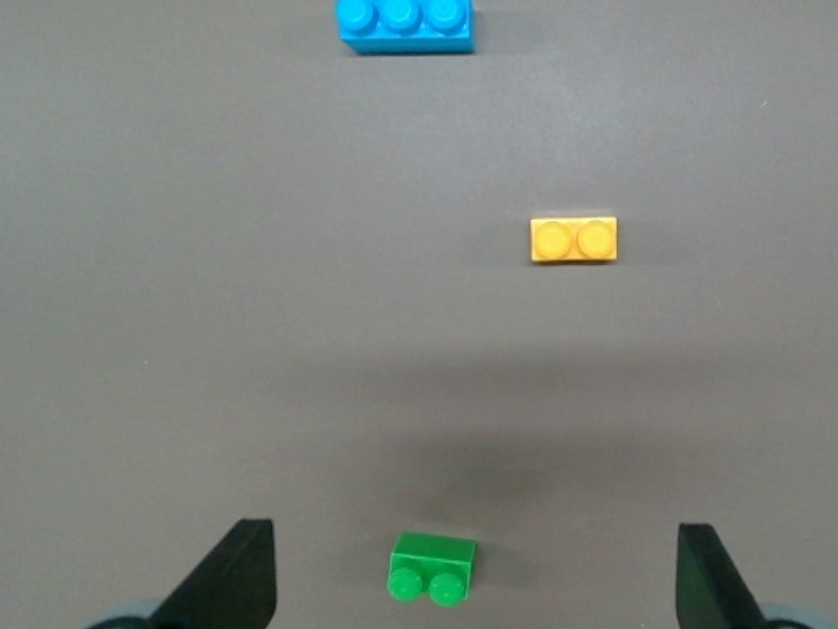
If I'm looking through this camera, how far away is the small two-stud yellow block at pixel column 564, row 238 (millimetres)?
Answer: 497 mm
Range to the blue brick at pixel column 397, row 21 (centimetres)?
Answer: 47.7 cm
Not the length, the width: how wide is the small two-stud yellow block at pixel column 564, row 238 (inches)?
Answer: 1.2 in
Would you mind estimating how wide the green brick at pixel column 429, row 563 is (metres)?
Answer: 0.061 m
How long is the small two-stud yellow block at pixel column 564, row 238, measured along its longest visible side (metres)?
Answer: 0.061 m
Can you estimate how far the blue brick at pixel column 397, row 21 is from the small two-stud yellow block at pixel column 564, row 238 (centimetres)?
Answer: 19.3 cm
